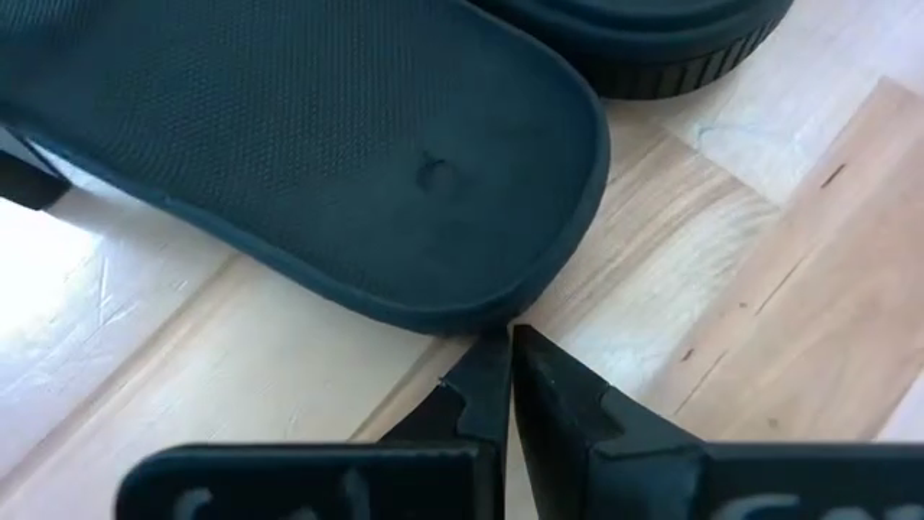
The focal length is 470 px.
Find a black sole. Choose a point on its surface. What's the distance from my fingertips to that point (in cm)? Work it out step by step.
Where the fingertips would meet: pixel (509, 346), depth ≈ 11.0 cm
Black sole: pixel (302, 159), depth ≈ 11.7 cm
Ahead = object depth − fingertip depth = 11.7 − 11.0 = 0.7 cm
Right of the fingertips ≈ -5.1 cm
Down from the fingertips ≈ -4.5 cm
Total distance = √(ahead² + right² + down²) = √(0.7² + (-5.1)² + (-4.5)²) = 6.8 cm
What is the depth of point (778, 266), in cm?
11.2
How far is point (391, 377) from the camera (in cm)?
11.3
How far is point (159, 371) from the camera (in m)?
0.118
